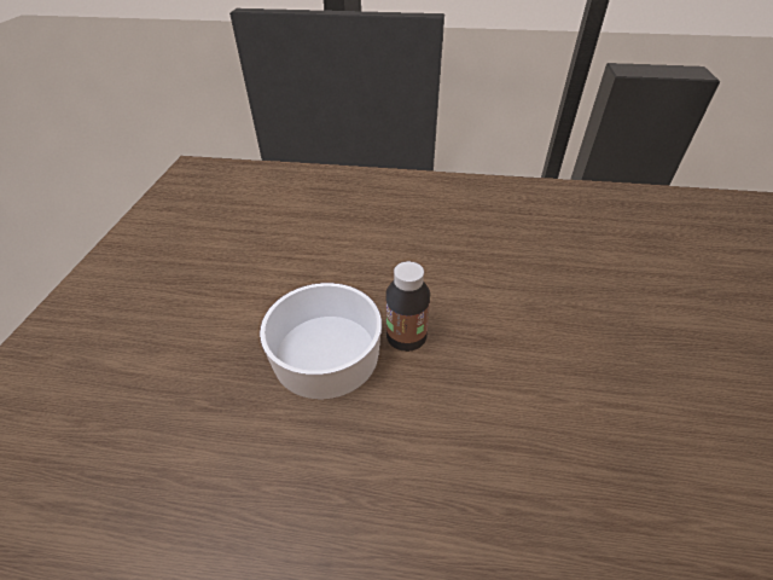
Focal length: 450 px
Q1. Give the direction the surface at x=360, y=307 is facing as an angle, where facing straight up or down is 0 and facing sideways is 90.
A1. 86°

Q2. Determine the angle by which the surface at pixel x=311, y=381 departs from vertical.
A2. 4°

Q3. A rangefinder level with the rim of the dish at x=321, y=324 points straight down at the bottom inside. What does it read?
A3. 4.8 centimeters

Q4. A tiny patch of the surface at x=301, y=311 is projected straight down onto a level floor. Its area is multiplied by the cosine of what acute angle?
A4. 85°

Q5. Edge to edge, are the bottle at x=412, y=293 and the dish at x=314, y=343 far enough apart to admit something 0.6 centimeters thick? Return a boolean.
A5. true

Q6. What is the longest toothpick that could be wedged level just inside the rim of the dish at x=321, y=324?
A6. 11.7 centimeters

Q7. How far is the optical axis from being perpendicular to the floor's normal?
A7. 44°

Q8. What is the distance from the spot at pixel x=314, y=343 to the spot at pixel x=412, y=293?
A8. 13.7 centimeters

